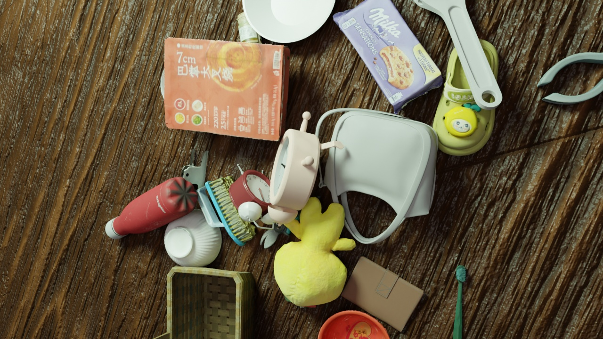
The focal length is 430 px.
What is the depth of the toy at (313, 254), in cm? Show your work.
Edges: (314, 196), (314, 306)
Physical size across the view ≈ 19.2 cm
Size in pixels = 306 - 196 = 110 px
Distance = focal length · physical size / size in pixels = 430 · 19.2 / 110 = 75.1 cm
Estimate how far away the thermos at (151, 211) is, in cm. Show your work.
Edges: (106, 233), (195, 188)
Physical size across the view ≈ 19.7 cm
Size in pixels = √((195 - 106)² + (233 - 188)²) = 100 px
Distance = focal length · physical size / size in pixels = 430 · 19.7 / 100 = 84.7 cm
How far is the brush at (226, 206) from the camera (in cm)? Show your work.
Edges: (215, 179), (244, 244)
Physical size across the view ≈ 13.5 cm
Size in pixels = √((244 - 215)² + (244 - 179)²) = 71 px
Distance = focal length · physical size / size in pixels = 430 · 13.5 / 71 = 81.8 cm
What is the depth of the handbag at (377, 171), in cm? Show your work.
Edges: (374, 110), (374, 243)
Physical size across the view ≈ 22.7 cm
Size in pixels = 243 - 110 = 133 px
Distance = focal length · physical size / size in pixels = 430 · 22.7 / 133 = 73.4 cm
